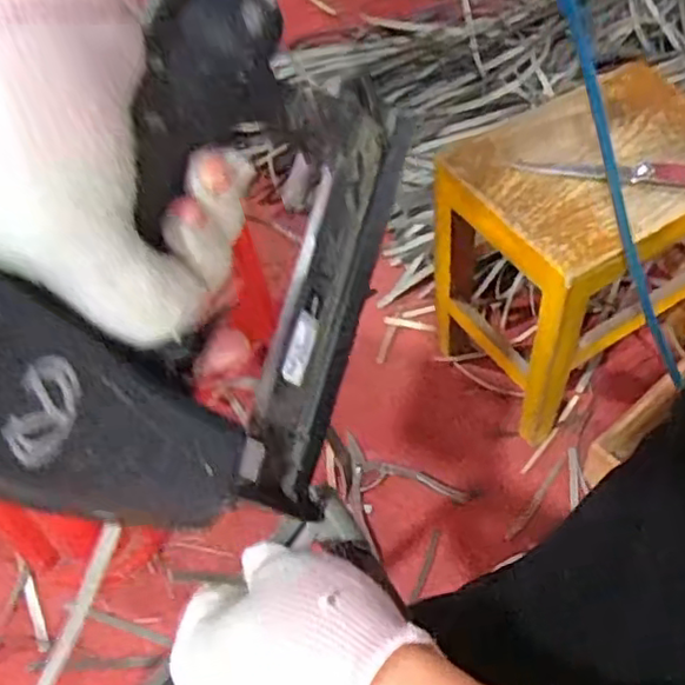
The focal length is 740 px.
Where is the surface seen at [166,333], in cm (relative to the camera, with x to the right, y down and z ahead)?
(-5.1, 0.0, 24.9)

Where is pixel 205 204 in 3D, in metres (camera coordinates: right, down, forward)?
(-0.041, -0.042, 0.271)

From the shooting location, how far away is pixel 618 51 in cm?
125.3

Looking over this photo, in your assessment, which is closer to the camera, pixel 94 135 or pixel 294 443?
pixel 94 135

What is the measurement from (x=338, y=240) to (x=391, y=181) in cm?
4.4

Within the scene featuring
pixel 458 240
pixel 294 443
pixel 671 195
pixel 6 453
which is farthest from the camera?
pixel 458 240

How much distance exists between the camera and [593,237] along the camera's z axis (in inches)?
26.41

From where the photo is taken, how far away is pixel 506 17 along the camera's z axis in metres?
1.315

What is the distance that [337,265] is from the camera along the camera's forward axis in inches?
13.36

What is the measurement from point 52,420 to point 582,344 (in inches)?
24.88

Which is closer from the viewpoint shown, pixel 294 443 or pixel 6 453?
pixel 6 453

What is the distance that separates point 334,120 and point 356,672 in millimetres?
222

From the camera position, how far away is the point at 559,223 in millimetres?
690

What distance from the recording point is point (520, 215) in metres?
0.700

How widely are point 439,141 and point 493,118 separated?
106mm

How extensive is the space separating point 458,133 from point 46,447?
1005 mm

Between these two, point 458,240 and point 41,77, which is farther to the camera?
point 458,240

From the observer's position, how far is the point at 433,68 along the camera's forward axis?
1261 mm

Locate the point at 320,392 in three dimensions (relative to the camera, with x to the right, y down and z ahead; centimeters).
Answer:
(-0.6, 2.4, 32.4)

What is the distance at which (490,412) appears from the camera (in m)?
0.903

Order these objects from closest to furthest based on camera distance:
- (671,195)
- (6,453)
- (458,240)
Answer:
(6,453)
(671,195)
(458,240)

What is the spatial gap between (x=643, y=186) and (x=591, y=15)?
685mm

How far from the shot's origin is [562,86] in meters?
1.180
